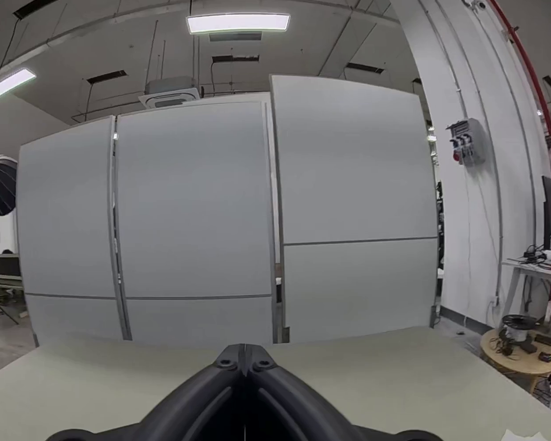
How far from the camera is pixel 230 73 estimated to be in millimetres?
6600

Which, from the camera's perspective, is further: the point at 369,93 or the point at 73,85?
the point at 73,85

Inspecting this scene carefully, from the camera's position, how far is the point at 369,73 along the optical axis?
22.071 ft

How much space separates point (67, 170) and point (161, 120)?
75.7 centimetres

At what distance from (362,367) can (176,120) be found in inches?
64.52

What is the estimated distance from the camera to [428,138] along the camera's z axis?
165.8 cm

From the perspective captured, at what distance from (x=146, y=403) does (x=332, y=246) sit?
4.162ft

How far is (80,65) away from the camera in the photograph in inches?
170.88

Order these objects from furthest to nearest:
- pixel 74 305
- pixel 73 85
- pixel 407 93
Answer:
pixel 73 85, pixel 407 93, pixel 74 305

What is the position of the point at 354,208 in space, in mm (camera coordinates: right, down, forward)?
(497, -82, 1539)

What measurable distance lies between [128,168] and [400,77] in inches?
338.07

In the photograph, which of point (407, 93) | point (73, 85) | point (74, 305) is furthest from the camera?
point (73, 85)

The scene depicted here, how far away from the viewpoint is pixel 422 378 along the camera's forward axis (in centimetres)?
68.6

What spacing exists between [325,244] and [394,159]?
77.5cm

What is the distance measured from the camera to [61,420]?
14.69 inches

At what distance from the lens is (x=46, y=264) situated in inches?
49.52

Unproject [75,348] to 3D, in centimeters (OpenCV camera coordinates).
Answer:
(-92.4, 58.8, 80.7)

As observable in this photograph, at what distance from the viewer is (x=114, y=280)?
4.352ft

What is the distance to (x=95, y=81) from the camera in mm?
5227

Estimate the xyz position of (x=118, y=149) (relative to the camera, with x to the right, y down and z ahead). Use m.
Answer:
(-0.986, -0.480, 1.365)

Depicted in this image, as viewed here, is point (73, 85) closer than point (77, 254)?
No

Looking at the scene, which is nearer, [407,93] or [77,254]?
[77,254]

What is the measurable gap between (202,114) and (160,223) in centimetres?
72.0
